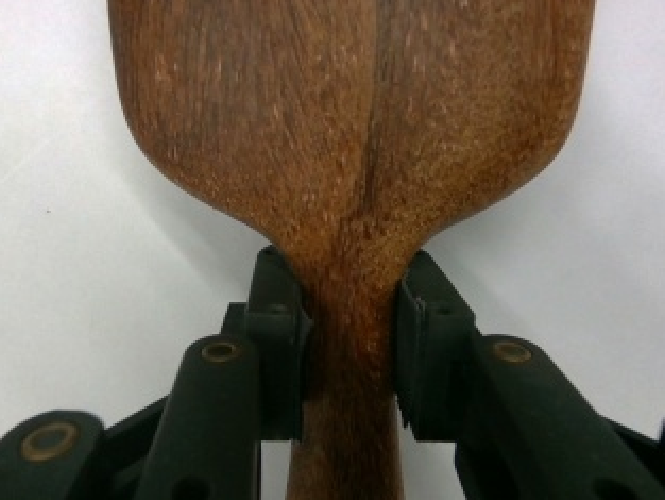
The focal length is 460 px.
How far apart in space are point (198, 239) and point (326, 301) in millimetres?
51

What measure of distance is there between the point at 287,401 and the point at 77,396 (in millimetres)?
74

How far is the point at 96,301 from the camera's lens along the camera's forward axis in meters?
0.111

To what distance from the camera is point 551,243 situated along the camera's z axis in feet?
0.373

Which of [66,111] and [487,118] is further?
[66,111]

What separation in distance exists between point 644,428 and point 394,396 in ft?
0.252

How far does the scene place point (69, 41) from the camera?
0.108m

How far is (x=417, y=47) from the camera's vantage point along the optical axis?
63 mm

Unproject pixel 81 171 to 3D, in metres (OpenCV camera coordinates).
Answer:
(-0.062, -0.019, 0.110)

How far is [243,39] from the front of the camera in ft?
0.208

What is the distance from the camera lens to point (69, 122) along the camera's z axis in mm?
109

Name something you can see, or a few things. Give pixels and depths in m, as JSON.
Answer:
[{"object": "hairbrush", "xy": [351, 101], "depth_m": 0.065}]

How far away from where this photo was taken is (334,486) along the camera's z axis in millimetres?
74

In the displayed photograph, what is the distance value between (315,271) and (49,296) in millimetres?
79

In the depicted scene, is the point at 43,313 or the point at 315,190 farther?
the point at 43,313

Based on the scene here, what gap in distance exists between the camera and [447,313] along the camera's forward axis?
67mm

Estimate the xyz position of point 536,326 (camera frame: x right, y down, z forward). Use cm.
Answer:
(4.9, 1.8, 11.5)
